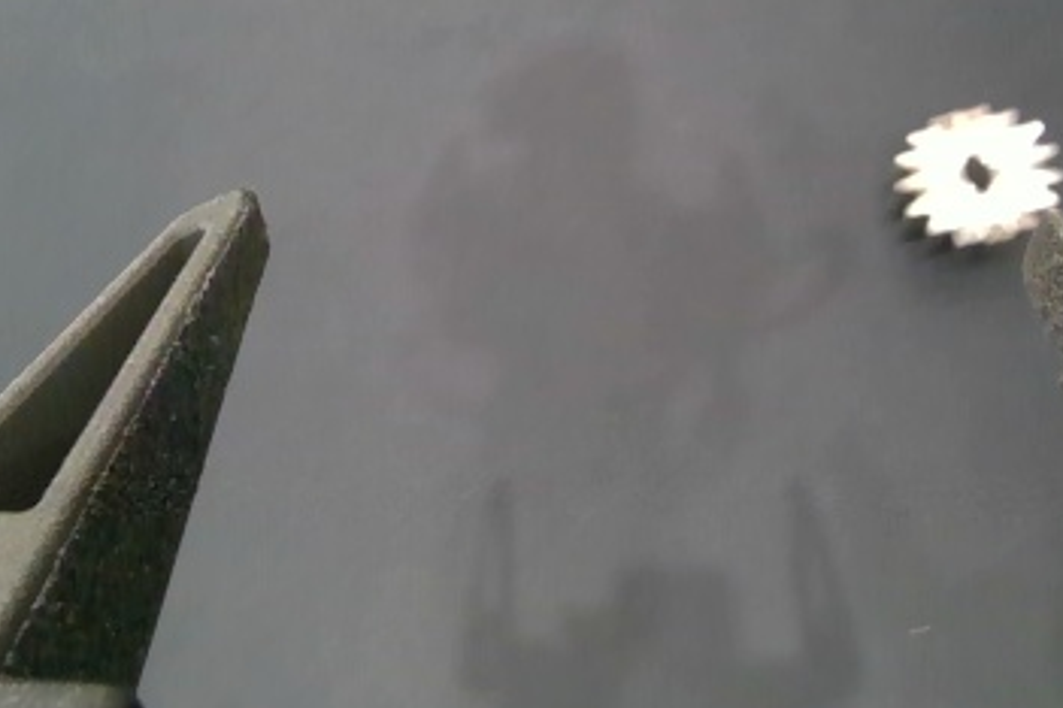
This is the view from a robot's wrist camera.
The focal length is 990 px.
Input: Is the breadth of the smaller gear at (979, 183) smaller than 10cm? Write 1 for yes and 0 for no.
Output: 1
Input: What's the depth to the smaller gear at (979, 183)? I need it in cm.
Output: 35.1cm
